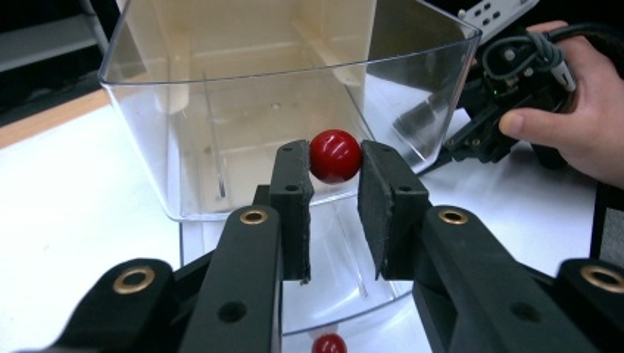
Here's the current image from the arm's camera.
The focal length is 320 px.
small red knob visible? Answer: yep
the depth at point <31, 43>? Use a full sentence. Answer: In this image, the depth of point <31, 43> is roughly 62.9 in.
How far away from the viewer does point <473, 68> sit? Use a full sentence. Answer: The camera sees point <473, 68> at a depth of 11.4 in.
